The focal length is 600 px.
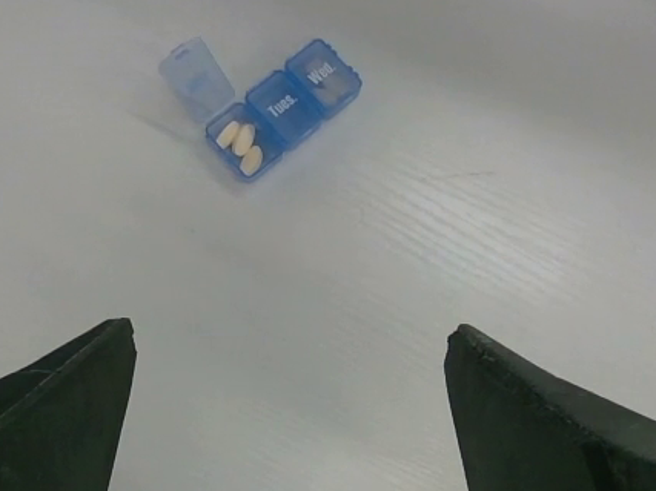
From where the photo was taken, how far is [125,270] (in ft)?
1.073

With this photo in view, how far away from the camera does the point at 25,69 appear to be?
0.344 m

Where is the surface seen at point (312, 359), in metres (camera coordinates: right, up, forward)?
(-0.009, -0.062, 0.326)

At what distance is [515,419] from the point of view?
4.13 inches

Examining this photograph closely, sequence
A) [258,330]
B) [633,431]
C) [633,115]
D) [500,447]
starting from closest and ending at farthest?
[633,431] < [500,447] < [258,330] < [633,115]

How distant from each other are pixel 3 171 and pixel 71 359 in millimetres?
269

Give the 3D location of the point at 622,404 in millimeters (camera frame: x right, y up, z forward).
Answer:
(159, -86, 334)

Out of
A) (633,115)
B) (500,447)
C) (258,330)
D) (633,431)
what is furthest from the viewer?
(633,115)

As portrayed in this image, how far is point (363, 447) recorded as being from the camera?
32.0cm

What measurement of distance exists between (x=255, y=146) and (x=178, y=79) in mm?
56

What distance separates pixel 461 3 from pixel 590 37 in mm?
79

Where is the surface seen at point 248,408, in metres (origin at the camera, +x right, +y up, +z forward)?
(-0.043, -0.088, 0.319)

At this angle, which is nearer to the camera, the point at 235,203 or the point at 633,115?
the point at 235,203

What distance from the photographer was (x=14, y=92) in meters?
0.341

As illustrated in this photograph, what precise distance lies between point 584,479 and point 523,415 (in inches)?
0.82

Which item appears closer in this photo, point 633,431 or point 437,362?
point 633,431

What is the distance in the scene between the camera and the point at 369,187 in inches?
13.61

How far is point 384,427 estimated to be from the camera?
322 millimetres

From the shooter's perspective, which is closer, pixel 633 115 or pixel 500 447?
pixel 500 447

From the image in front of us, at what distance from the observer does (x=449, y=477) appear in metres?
0.320

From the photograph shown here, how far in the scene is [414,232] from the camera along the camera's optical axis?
1.125 ft

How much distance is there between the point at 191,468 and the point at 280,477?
0.048m

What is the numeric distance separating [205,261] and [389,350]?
0.370ft
